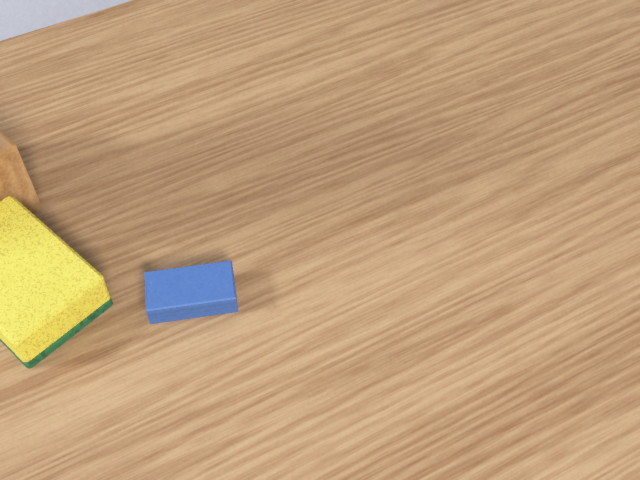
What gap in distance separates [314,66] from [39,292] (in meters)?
0.271

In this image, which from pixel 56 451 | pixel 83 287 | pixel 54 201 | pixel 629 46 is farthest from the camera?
pixel 629 46

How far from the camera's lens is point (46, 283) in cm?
46.0

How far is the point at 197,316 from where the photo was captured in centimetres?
47.8

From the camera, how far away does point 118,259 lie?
0.506 m

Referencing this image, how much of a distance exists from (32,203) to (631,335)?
1.220ft

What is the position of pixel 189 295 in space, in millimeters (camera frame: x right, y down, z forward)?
(-75, 32, 471)

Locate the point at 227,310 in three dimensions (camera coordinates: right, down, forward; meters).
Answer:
(-0.054, 0.041, 0.478)

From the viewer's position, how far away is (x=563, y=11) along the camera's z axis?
2.145ft

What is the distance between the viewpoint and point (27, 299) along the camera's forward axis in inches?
17.86

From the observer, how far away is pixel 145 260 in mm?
506

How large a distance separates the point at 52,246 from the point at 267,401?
154 mm

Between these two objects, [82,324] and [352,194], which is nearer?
[82,324]

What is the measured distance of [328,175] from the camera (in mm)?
548

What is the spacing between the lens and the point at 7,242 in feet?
1.569

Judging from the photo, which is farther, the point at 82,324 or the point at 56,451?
the point at 82,324

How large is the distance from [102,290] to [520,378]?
23.9 cm
